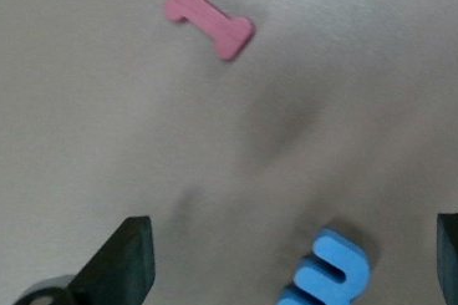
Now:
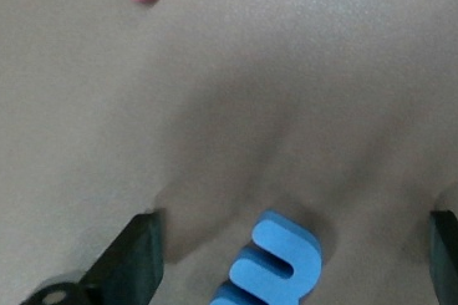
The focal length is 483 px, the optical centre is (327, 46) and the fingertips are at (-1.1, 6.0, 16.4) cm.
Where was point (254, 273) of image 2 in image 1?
[314, 279]
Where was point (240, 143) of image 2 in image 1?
[303, 173]
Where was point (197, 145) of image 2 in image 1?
[267, 173]
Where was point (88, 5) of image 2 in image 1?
[182, 60]
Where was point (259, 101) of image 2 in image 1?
[318, 138]
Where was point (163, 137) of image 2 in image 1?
[239, 167]
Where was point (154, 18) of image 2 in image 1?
[235, 71]
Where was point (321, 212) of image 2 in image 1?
[368, 230]
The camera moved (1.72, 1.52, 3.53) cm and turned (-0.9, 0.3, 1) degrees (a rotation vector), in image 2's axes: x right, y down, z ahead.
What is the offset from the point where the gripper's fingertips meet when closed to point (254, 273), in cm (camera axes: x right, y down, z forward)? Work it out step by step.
In image 1: (314, 279)
Lens distortion: small
With the camera's turn undone = (314, 279) rotated by (0.9, -0.3, -1) degrees = (316, 270)
Disparity in x = 316 - 254 = 62 px
Pixels from centre = 316 - 327 = -11 px
Depth = (focal length × move right - pixels from centre × move ahead) / disparity = (483 × 1.72 - (-11) × 3.53) / 62 = (830.76 - (-38.83)) / 62 = 869.59 / 62 = 14.0 cm
Right of the camera = (x - centre x) × depth / focal length = (254 - 327) × 14.0 / 483 = -2.1 cm
Down from the camera = (y - centre y) × depth / focal length = (273 - 46) × 14.0 / 483 = 6.6 cm
Offset = (right, down, depth) - fingertips = (-2.1, 6.6, 14.0) - (-1.1, 6.0, 16.4) = (-1.0, 0.6, -2.4) cm
If I closed now, would that point be between the fingertips? yes
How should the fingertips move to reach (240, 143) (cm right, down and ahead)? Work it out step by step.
In image 1: (303, 173)
Lens distortion: small
With the camera's turn undone = (303, 173) rotated by (0.9, -0.3, -1) degrees = (303, 165)
Disparity in x = 303 - 240 = 63 px
Pixels from centre = 303 - 327 = -24 px
Depth = (focal length × move right - pixels from centre × move ahead) / disparity = (483 × 1.72 - (-24) × 3.53) / 63 = (830.76 - (-84.72)) / 63 = 915.48 / 63 = 14.5 cm
Right of the camera = (x - centre x) × depth / focal length = (240 - 327) × 14.5 / 483 = -2.6 cm
Down from the camera = (y - centre y) × depth / focal length = (143 - 46) × 14.5 / 483 = 2.9 cm
Offset = (right, down, depth) - fingertips = (-2.6, 2.9, 14.5) - (-1.1, 6.0, 16.4) = (-1.5, -3.1, -1.9) cm
If I closed now, would that point be between the fingertips? no
